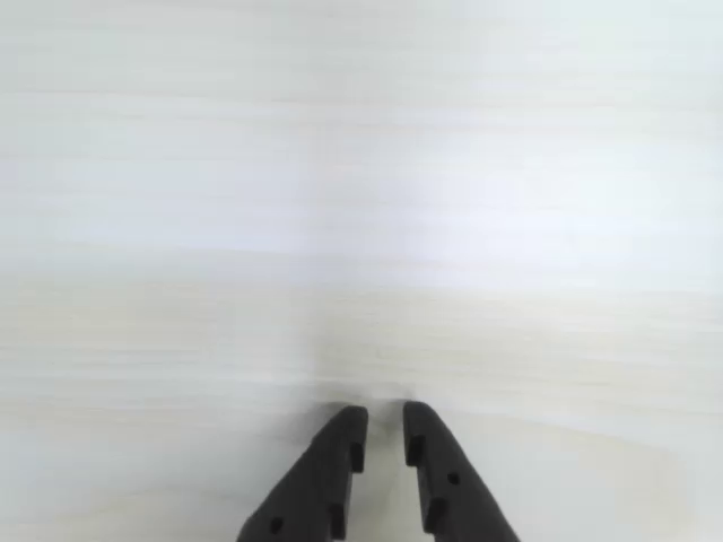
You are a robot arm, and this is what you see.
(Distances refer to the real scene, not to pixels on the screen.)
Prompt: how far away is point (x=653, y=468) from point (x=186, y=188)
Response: roughly 7.1 in

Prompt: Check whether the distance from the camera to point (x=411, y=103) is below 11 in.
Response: Yep.

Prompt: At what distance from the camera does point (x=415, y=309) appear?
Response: 5.1 in.

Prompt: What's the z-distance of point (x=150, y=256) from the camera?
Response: The depth is 5.2 in.

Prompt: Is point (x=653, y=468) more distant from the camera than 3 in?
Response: Yep.

